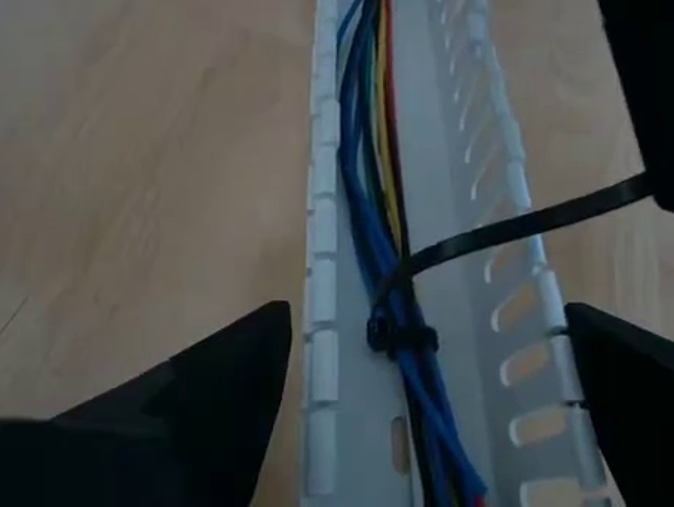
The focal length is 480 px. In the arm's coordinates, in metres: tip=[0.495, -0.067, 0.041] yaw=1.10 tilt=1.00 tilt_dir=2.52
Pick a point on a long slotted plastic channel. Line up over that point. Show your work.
Long slotted plastic channel: pixel (352, 412)
Where the gripper would land: (392, 374)
Error right in the image ≈ -0.010 m
Error up in the image ≈ -0.011 m
Image right, in the arm's axes = (cos(yaw), sin(yaw)) = (cos(1.10), sin(1.10)) = (0.454, 0.891)
Image up, in the arm's axes = (-sin(yaw), cos(yaw)) = (-0.891, 0.454)
Move = error right × image right + error up × image up = -0.010 × (0.454, 0.891) + (-0.011) × (-0.891, 0.454) = (0.005, -0.014) m
New position = tip + move = (0.495, -0.067) + (0.005, -0.014) = (0.500, -0.081) m
Distance to move = √(0.005² + (-0.014)²) = 0.015 m
Lined up to begin with (within 0.02 m)? 0.015 < 0.02, so yes
